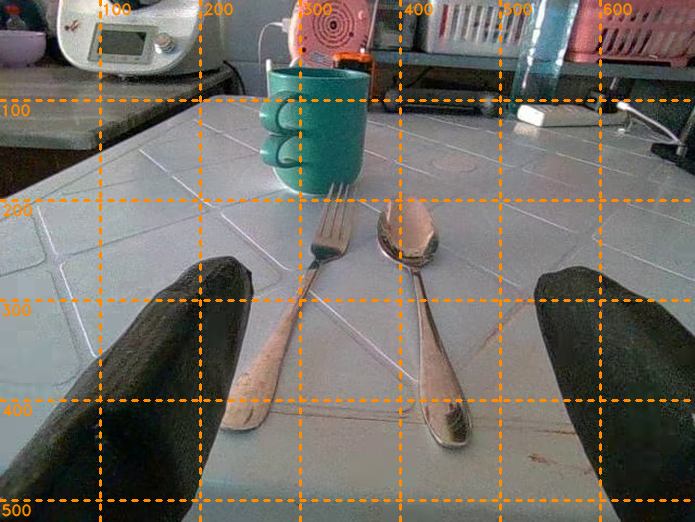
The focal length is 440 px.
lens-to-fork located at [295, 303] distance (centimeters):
23.1
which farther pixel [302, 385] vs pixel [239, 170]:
pixel [239, 170]
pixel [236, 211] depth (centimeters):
33.3
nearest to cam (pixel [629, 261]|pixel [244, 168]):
pixel [629, 261]
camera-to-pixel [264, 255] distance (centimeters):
27.6
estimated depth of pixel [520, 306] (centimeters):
24.2
